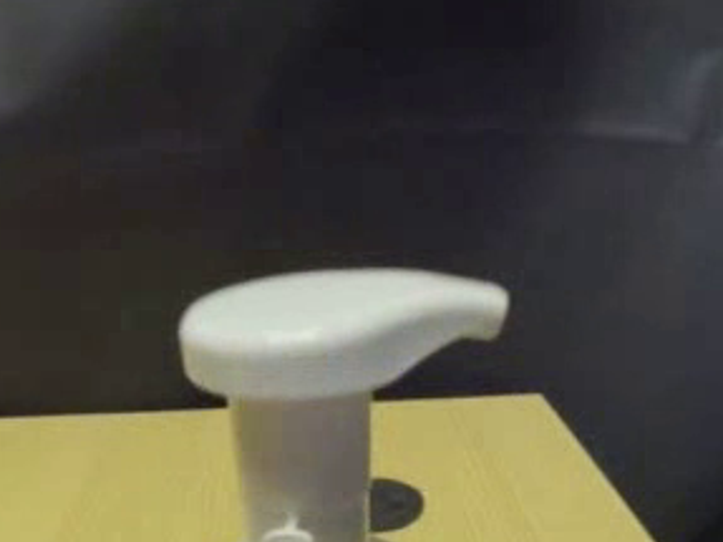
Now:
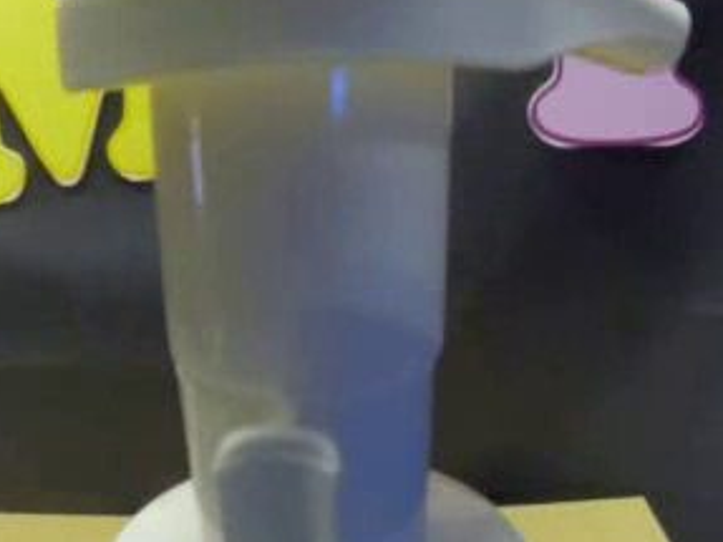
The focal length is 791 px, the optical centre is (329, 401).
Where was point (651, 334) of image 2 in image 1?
[533, 147]
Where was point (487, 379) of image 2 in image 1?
[313, 213]
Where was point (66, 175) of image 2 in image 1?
out of view
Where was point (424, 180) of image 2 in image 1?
moved
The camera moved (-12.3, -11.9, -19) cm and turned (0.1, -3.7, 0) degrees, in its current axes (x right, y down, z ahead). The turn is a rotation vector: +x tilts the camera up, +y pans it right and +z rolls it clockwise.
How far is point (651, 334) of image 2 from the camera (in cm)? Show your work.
In image 1: (533, 147)
Lens distortion: too large to triangulate
Depth ≈ 66.5 cm
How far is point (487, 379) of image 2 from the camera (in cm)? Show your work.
In image 1: (313, 213)
Lens distortion: too large to triangulate
Depth ≈ 69.8 cm
